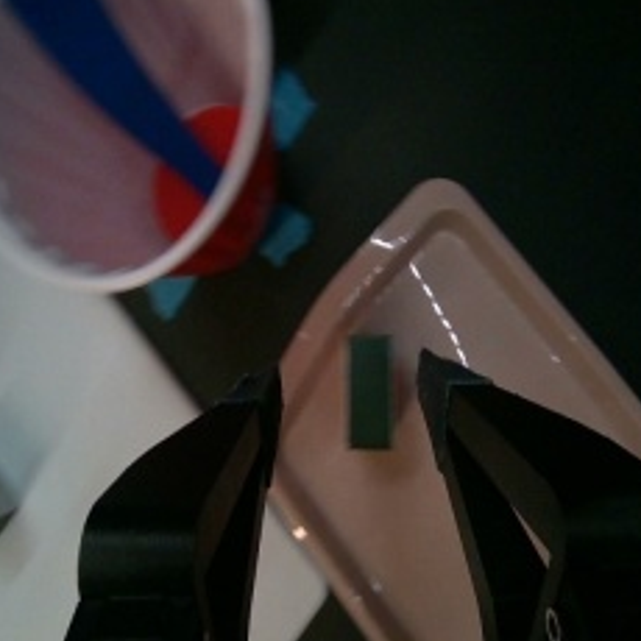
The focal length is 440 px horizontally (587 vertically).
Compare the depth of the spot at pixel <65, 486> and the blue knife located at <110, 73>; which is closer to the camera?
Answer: blue knife located at <110, 73>
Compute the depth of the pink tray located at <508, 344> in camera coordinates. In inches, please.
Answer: 8.1
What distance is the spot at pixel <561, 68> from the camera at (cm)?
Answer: 21.0
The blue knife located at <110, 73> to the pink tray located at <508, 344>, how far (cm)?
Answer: 18.4
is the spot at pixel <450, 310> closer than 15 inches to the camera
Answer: yes
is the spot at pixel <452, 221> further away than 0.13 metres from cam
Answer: yes
